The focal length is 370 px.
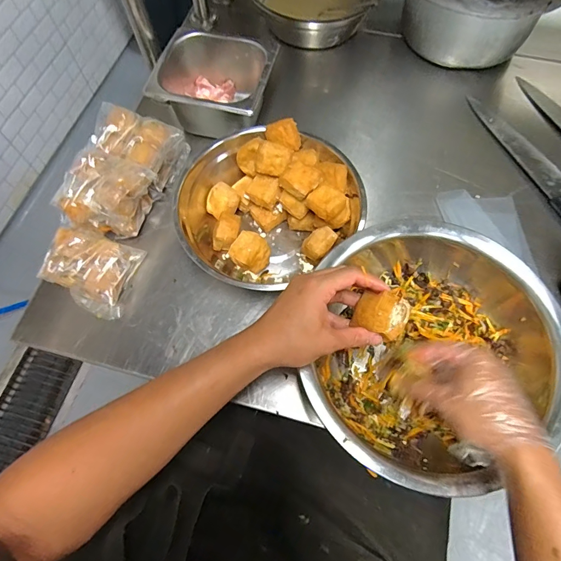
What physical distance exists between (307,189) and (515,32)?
488mm

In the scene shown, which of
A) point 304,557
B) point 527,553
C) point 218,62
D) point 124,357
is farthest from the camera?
point 218,62

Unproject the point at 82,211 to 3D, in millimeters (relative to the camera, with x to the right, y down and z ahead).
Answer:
(-271, -94, 513)

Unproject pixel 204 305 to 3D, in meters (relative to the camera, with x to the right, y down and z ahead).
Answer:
(-0.108, 0.036, 0.528)

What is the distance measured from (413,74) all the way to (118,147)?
1.891ft

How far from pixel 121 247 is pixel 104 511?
12.94 inches

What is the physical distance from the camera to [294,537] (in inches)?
16.61

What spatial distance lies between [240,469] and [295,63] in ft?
2.54

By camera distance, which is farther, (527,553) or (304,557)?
(304,557)

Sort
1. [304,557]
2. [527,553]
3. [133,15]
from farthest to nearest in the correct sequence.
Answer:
[133,15] → [304,557] → [527,553]

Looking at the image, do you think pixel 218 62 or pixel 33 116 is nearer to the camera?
pixel 218 62

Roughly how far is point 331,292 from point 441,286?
21.9cm

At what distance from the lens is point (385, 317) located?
36.2 centimetres

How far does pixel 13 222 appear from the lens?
1475 mm

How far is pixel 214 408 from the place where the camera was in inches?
13.54

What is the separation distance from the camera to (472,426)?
0.32 metres

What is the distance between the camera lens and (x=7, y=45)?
1342mm

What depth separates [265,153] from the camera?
0.52 meters

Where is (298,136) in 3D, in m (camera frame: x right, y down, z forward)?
(0.026, -0.211, 0.547)

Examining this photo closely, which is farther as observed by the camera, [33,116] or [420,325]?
[33,116]

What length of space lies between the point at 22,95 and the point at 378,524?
1787 millimetres

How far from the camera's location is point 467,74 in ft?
2.34

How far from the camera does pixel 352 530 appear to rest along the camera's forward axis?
0.43m
